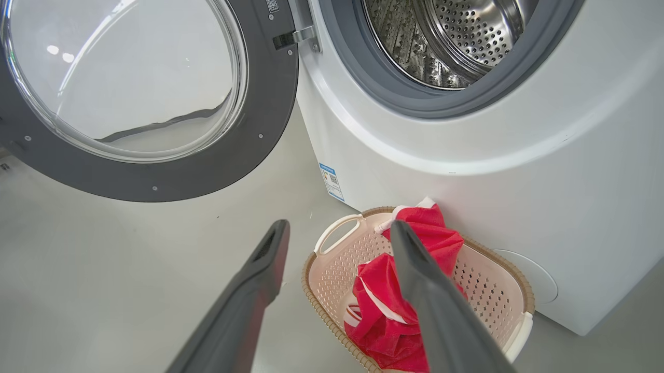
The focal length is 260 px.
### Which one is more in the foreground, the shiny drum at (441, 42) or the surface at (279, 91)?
the surface at (279, 91)

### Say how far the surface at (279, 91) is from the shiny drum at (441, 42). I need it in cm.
42.5 centimeters

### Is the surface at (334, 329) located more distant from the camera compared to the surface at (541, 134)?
yep

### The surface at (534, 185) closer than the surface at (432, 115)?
yep

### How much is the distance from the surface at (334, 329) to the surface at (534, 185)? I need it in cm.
30.9 centimeters

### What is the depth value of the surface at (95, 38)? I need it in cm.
30.6 centimeters

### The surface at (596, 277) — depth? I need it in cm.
27.8 centimeters

